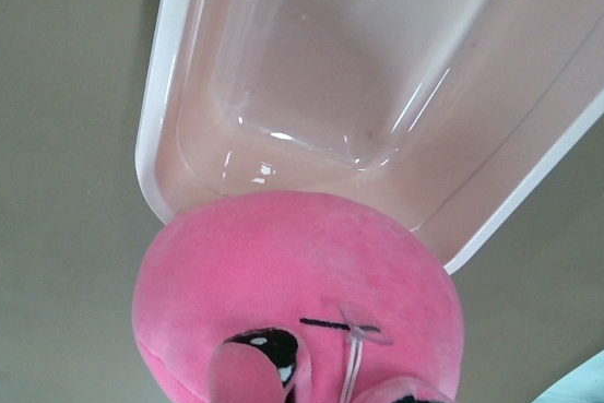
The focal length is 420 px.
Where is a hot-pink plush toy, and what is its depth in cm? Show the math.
Pixel: (272, 293)
Opposite edges: (138, 346), (462, 336)
Apparent size = √((462 - 138)² + (346 - 336)²) = 324 px
Real size ≈ 15.8 cm
Depth = focal length · real size / apparent size = 420 · 15.8 / 324 = 20.5 cm
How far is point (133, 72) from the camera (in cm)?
34.6
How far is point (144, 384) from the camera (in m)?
0.65
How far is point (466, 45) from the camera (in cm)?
33.7
